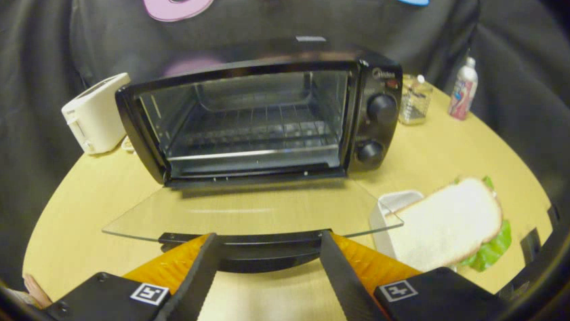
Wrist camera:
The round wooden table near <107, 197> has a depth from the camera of 0.306 metres.
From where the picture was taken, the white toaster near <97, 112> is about 0.354 metres away.
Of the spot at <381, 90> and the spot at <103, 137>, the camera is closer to the spot at <381, 90>.
